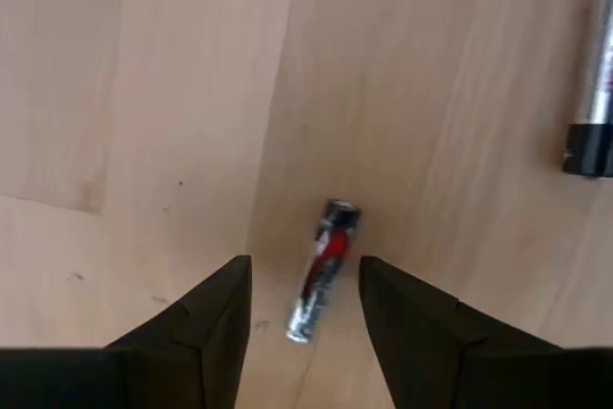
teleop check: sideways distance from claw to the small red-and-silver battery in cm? 0.3 cm right
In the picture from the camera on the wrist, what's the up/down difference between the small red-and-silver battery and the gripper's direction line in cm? 0.4 cm up
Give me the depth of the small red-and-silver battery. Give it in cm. 11.1 cm
